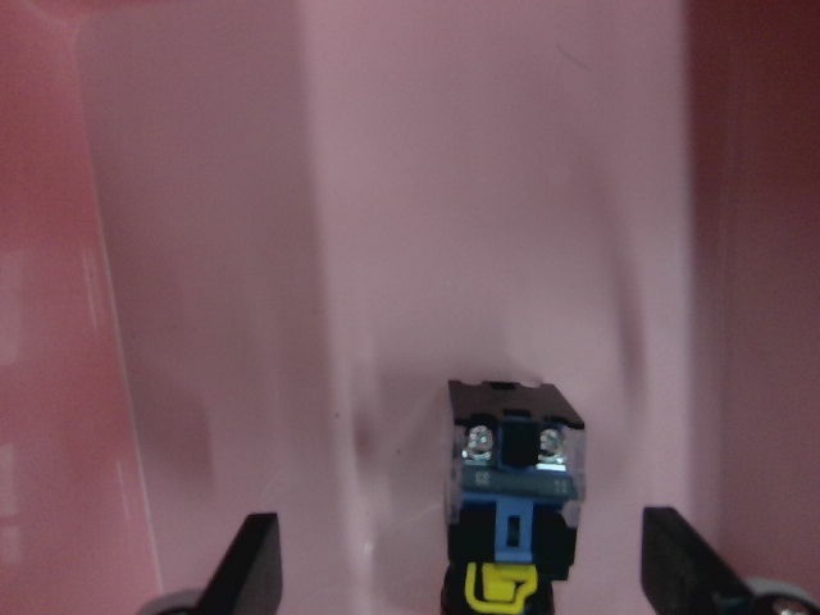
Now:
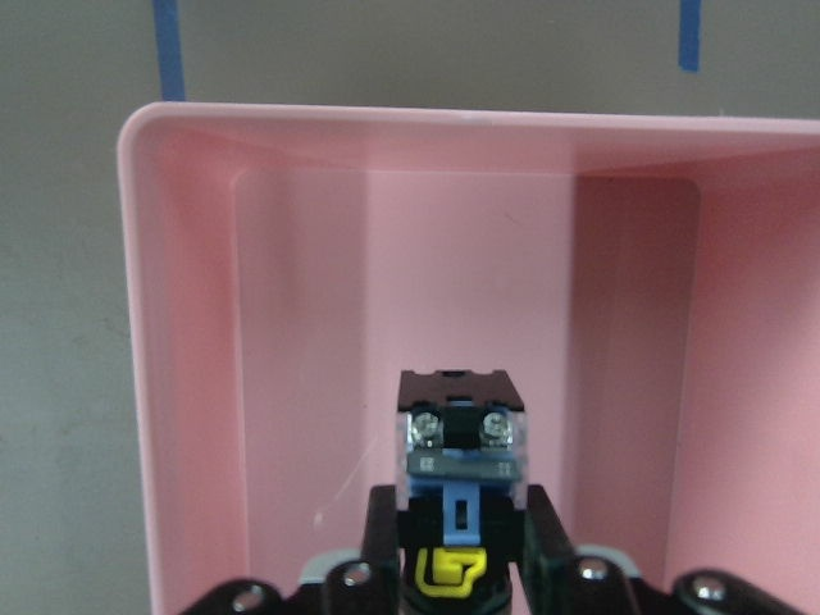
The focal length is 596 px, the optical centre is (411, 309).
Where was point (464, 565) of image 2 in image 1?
moved
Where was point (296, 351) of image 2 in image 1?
[211, 327]
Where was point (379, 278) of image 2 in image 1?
[340, 189]
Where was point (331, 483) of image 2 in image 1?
[294, 544]
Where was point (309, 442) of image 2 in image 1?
[251, 479]
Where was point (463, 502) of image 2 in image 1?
moved
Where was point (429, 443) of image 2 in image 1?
moved
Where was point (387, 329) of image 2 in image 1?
[362, 279]
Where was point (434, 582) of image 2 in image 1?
moved
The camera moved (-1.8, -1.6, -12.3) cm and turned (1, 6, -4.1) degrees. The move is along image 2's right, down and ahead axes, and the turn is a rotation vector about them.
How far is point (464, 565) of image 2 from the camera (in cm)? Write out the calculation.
Match in image 1: it moved, so can't triangulate
Depth by eye: about 13.9 cm
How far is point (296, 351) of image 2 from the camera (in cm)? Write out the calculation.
Match in image 1: (211, 327)
Lens distortion: small
Without the rotation = (211, 327) rotated by (-1, -6, 4.1) degrees = (137, 321)
Disparity in x = 137 - 296 = -159 px
Pixels from centre = 137 - 411 = -274 px
Depth = (focal length * move right - pixels from centre * move ahead) / disparity = (596 * (-1.8) - (-274) * (-12.3)) / (-159) = (-1072.8 - 3370.2) / (-159) = -4443 / (-159) = 27.9 cm
